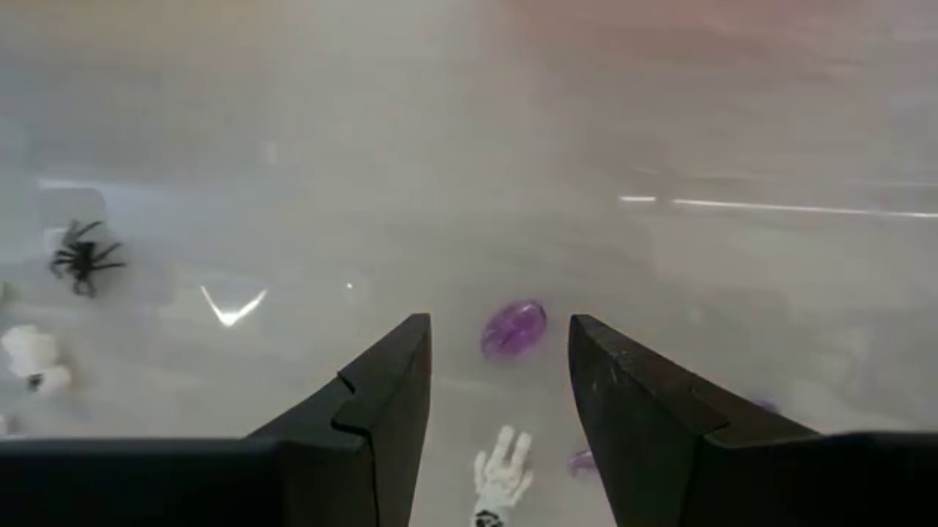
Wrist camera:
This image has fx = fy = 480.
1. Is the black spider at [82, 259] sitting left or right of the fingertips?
left
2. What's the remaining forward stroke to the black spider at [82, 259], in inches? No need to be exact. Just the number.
4
